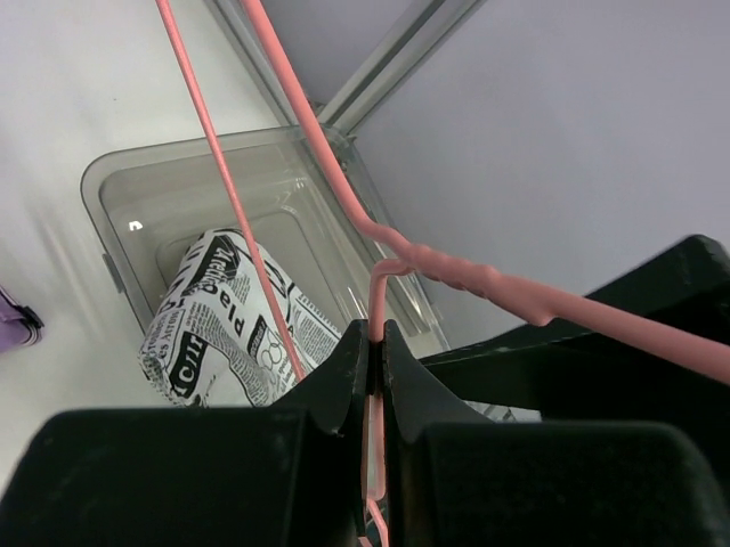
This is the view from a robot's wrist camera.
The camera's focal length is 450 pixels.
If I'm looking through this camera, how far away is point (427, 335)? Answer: 0.648 m
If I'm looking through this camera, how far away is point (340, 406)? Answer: 0.079 m
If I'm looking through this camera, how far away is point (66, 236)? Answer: 0.427 m
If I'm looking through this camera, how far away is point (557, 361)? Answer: 0.161 m
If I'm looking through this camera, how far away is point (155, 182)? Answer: 0.446 m
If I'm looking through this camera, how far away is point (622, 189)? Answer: 0.415 m
